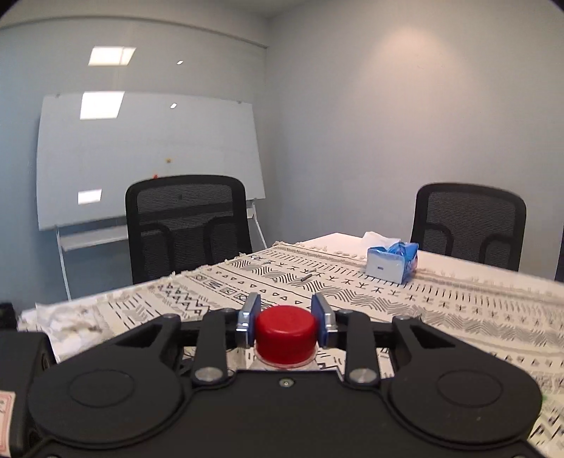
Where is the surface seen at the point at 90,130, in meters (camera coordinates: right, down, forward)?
(-1.339, -0.735, 1.312)

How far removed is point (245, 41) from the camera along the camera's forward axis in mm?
2174

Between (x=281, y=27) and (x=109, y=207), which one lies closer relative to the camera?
(x=109, y=207)

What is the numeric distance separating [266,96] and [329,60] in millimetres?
802

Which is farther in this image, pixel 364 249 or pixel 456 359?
pixel 364 249

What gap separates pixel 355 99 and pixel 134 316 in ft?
6.373

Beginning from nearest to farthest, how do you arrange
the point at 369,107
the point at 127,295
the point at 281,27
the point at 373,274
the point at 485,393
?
the point at 485,393 → the point at 127,295 → the point at 373,274 → the point at 369,107 → the point at 281,27

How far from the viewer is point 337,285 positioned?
59.1 cm

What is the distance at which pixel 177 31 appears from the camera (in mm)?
1693

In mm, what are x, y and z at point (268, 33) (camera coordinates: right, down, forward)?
(-200, -2300, 2295)

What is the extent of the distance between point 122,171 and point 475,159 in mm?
2251

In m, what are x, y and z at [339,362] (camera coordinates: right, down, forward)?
(0.074, 0.172, 0.331)

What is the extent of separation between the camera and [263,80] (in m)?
2.365

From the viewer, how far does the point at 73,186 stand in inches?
49.22

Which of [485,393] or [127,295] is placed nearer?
[485,393]

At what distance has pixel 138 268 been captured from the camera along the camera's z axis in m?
0.790

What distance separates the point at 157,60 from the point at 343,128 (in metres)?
1.671

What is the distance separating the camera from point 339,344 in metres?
0.098

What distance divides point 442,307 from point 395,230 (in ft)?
4.250

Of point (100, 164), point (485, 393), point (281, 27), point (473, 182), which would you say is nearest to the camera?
point (485, 393)

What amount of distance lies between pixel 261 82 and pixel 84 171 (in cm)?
187.8

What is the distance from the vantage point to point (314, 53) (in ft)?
6.281

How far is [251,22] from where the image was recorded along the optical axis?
84.69 inches
